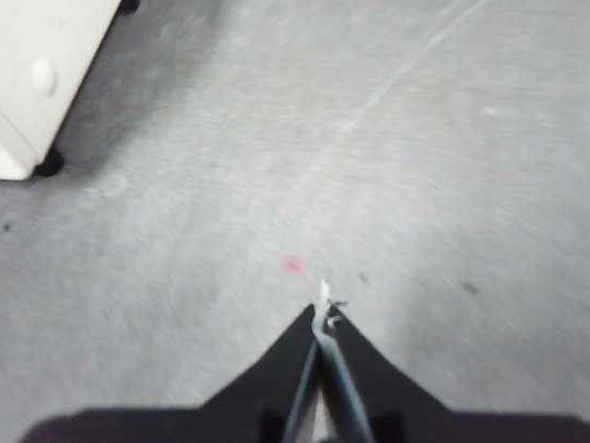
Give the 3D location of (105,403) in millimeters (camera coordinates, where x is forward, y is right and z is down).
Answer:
(224, -85, 82)

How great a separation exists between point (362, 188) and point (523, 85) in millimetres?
128

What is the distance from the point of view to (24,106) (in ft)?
0.789

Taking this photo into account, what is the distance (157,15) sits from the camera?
1.183 ft

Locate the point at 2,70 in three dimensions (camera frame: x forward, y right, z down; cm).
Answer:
(22.4, -12.9, -6.7)

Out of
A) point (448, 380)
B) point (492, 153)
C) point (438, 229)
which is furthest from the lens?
point (492, 153)

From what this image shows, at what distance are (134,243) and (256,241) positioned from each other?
2.56 inches

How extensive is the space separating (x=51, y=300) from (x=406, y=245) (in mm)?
182

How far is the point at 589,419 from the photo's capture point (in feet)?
0.665

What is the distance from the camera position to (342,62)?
12.75 inches

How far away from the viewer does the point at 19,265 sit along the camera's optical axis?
0.866 ft

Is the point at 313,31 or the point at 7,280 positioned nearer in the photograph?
the point at 7,280

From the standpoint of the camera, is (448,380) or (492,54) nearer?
(448,380)

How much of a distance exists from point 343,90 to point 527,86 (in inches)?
4.57

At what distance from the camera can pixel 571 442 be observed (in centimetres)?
5.2

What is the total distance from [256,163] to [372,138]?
71mm

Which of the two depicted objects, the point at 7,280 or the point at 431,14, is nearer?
the point at 7,280

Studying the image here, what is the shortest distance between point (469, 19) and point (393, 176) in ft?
0.477

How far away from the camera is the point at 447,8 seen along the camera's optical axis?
0.343m

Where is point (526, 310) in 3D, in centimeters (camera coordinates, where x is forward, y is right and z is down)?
(22.9, 11.1, 4.3)

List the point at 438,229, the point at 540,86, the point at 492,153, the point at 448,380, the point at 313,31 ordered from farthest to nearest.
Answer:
the point at 313,31 → the point at 540,86 → the point at 492,153 → the point at 438,229 → the point at 448,380

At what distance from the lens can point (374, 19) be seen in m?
0.342

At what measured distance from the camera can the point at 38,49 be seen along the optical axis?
24.5 centimetres
